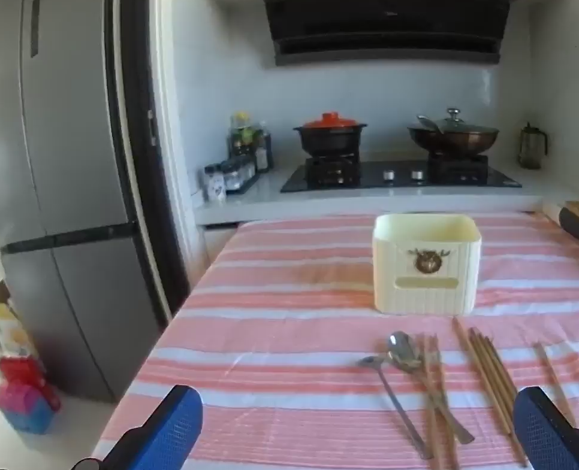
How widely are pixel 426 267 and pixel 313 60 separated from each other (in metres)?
1.115

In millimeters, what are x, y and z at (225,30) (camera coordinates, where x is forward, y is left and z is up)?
(1321, 289, 823)

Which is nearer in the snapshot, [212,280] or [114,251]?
[212,280]

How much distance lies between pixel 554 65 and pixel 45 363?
8.352 ft

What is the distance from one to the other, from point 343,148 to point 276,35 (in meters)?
0.526

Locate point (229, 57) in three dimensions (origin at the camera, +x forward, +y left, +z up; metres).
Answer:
(1.404, 0.272, 0.735)

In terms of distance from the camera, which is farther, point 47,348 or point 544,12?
point 47,348

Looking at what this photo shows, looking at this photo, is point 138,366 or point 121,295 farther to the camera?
point 138,366

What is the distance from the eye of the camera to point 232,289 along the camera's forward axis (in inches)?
27.28

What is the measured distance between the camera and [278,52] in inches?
52.34

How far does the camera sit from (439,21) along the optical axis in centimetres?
112.7

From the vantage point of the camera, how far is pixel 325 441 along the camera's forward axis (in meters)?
0.344

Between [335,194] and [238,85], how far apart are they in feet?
2.583

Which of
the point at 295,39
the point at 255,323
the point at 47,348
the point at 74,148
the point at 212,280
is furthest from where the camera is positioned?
the point at 47,348

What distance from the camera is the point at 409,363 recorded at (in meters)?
0.429

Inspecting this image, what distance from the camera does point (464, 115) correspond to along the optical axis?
137.6 centimetres

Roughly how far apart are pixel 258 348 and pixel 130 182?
716 mm

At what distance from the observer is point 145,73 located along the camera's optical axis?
880 millimetres

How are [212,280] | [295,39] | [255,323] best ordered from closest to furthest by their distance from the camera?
[255,323] → [212,280] → [295,39]

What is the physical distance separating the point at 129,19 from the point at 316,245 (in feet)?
2.673

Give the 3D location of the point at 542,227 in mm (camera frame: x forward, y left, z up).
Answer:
(803, -651, 39)

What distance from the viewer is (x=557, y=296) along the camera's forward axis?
20.24 inches

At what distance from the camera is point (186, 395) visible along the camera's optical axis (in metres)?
0.100
